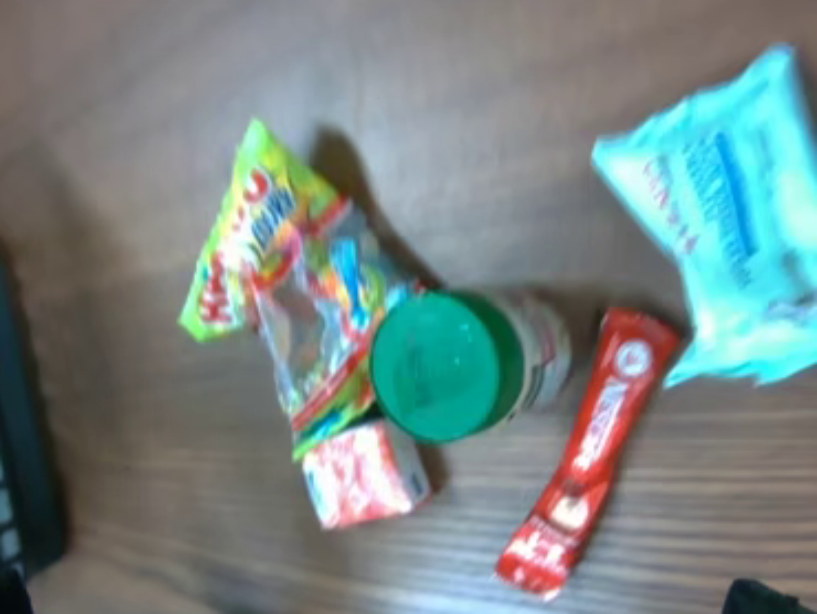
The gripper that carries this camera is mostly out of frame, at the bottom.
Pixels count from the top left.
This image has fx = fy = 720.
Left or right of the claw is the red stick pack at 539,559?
right
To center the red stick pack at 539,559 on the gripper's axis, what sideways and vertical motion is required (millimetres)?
82 right, 173 down
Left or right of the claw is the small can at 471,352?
right
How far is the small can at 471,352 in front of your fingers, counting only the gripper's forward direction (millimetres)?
196
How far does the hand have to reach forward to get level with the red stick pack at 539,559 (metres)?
0.210
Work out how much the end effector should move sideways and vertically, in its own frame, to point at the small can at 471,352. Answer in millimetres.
39 right, 52 down
